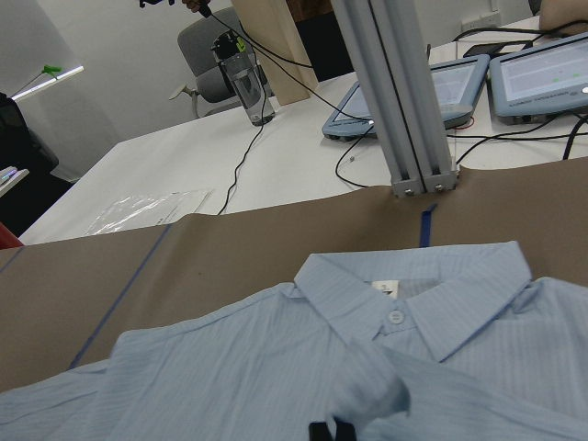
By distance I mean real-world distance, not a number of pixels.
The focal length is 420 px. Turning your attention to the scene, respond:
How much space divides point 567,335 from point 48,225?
1.256m

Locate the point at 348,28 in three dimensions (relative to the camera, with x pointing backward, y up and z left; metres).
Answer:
(-0.371, 0.167, -0.047)

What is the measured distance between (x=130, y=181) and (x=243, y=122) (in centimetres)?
36.0

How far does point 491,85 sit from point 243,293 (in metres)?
0.622

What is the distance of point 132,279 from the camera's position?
0.590 metres

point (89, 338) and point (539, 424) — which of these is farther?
point (89, 338)

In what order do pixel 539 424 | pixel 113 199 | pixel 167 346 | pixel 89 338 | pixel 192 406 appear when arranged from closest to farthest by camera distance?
pixel 539 424, pixel 192 406, pixel 167 346, pixel 89 338, pixel 113 199

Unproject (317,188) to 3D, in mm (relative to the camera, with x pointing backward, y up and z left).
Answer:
(-777, 56, -41)

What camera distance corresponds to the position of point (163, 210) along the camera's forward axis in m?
0.962

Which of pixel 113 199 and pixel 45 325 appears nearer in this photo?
pixel 45 325

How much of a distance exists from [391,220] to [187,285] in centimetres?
26.0

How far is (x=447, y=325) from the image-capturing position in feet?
1.121

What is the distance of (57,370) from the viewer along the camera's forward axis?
1.647ft

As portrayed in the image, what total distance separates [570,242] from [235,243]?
0.368 m

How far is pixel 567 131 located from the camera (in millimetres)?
610

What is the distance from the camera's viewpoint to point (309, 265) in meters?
0.458

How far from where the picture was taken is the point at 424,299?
1.210 feet

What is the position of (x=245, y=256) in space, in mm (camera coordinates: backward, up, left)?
(-524, -47, 61)

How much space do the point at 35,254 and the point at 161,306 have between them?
0.438 m

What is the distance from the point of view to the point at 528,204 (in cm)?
40.3

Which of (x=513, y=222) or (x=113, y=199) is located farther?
(x=113, y=199)

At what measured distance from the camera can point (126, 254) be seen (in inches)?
25.77

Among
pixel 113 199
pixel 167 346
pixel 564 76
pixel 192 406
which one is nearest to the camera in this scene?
pixel 192 406
